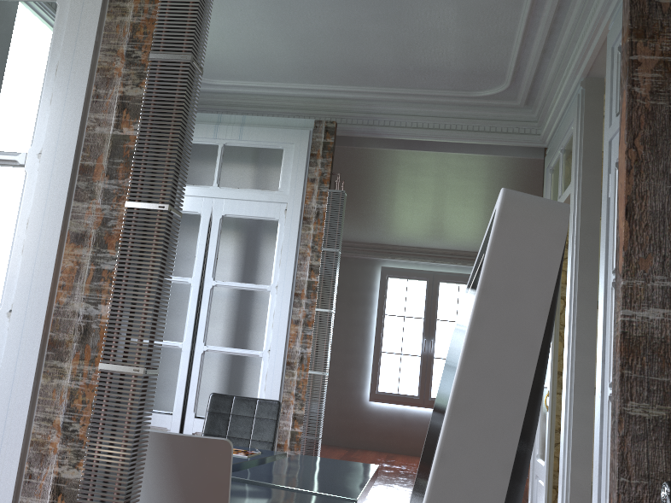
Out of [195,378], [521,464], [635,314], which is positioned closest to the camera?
[521,464]

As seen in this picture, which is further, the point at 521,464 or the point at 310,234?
the point at 310,234

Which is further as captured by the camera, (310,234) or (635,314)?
(310,234)

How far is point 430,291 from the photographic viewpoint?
11.3 m

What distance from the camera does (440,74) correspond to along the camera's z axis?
15.5 ft

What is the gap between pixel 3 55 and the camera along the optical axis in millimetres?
2053

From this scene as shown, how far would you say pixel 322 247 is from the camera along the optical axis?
16.5 feet

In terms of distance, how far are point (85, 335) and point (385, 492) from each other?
6.13m

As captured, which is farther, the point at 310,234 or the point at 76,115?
the point at 310,234

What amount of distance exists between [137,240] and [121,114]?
1.15 ft

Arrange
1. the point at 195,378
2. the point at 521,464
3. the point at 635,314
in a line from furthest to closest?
1. the point at 195,378
2. the point at 635,314
3. the point at 521,464

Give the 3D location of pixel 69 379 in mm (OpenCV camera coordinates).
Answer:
(-646, 310, 1841)

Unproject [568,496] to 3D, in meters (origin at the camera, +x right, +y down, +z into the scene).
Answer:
(1.11, 1.16, 3.71)

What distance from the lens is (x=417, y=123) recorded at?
534cm

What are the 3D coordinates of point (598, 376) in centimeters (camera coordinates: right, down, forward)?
(104, 49, 306)

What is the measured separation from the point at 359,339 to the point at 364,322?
0.87ft

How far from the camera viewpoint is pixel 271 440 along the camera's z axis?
4261 mm

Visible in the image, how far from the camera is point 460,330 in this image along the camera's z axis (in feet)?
1.13

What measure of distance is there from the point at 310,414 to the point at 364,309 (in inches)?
263

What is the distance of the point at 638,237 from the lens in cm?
164

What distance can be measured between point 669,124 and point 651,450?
0.69 m

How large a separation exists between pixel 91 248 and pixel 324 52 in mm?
2976

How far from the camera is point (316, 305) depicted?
4.92 metres
